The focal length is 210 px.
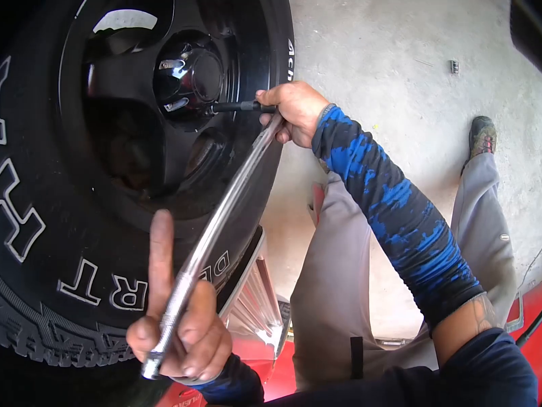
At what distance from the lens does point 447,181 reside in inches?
22.56

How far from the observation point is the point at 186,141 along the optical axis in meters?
0.29

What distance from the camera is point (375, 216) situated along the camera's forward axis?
0.755 ft

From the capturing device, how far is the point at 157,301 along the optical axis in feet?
0.48

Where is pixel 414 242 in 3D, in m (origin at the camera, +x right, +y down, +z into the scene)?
(0.165, 0.042, 0.196)

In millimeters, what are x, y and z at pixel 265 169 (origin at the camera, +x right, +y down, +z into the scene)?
(-11, -73, 448)

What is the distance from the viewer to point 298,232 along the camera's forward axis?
1.08 metres

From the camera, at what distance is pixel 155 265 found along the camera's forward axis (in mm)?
149

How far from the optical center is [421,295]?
19.5cm

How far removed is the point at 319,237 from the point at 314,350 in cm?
29.0

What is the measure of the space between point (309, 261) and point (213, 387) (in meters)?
0.37

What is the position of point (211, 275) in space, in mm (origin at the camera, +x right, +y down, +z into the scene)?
(-86, 101, 276)

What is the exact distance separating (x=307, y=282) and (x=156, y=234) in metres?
0.37

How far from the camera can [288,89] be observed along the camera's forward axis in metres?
0.22

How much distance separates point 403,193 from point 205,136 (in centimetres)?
39.6

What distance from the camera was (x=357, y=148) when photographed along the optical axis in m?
0.21
